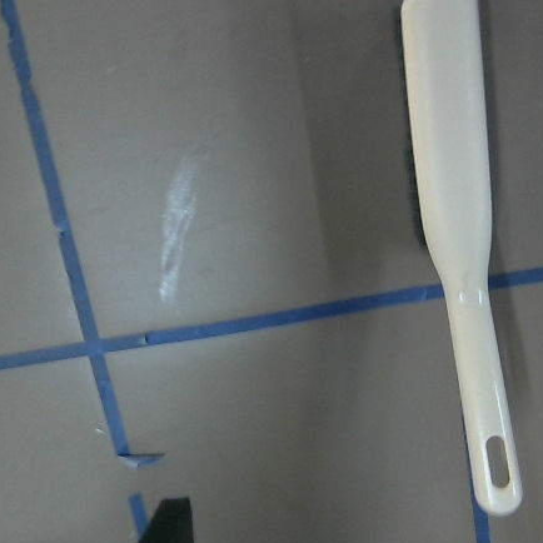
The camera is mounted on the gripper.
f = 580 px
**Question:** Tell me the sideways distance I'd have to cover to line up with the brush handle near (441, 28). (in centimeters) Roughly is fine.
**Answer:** right: 4 centimeters

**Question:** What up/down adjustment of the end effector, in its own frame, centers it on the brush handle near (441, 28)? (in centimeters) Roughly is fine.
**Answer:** up: 17 centimeters

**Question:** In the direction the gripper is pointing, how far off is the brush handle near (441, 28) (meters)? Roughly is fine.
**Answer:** 0.11 meters

